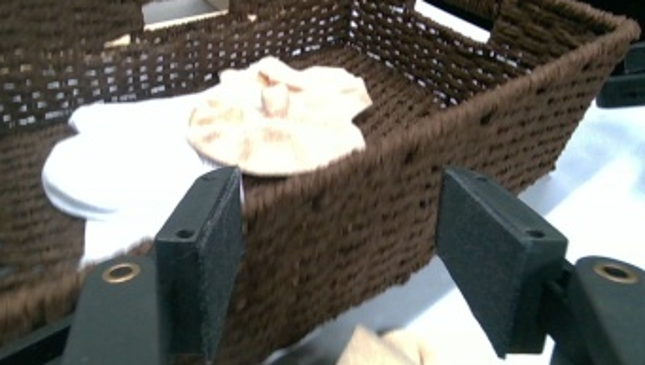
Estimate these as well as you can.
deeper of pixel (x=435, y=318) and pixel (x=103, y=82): Pixel (x=103, y=82).
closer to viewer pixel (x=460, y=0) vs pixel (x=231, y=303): Pixel (x=231, y=303).
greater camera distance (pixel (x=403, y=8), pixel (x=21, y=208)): Pixel (x=403, y=8).
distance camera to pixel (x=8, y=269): 21.9 cm.
